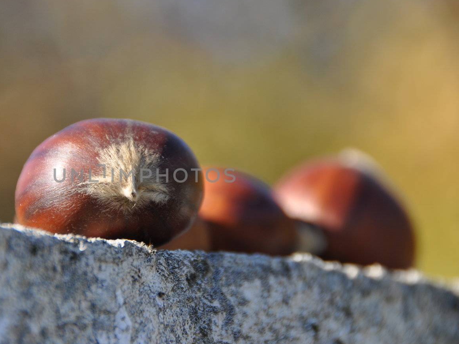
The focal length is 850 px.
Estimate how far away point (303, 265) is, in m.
0.160
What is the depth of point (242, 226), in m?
0.175
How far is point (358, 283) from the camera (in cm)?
16.8
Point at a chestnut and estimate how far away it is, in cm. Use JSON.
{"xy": [110, 182], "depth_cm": 13.5}
